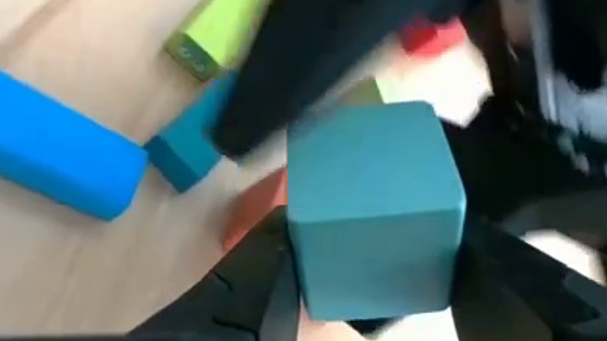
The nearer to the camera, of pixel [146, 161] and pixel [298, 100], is pixel [298, 100].
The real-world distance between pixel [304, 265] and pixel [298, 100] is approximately 30mm.
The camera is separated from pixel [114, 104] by 193mm.
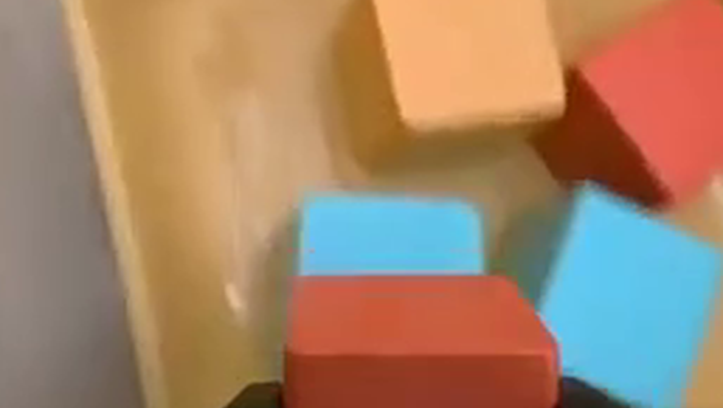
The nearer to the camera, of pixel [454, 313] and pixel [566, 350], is pixel [454, 313].
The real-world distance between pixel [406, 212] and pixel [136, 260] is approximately 46mm.
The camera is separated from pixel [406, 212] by 143mm.
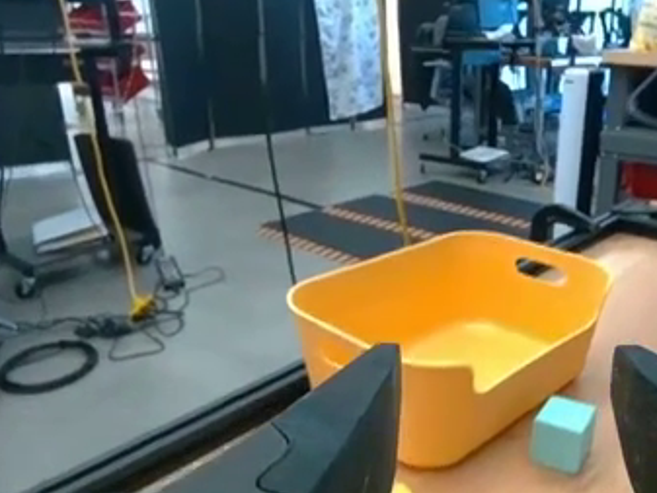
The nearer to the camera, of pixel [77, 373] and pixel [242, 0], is pixel [77, 373].
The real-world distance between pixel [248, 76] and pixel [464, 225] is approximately 3067mm.
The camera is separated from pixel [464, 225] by 3471mm.
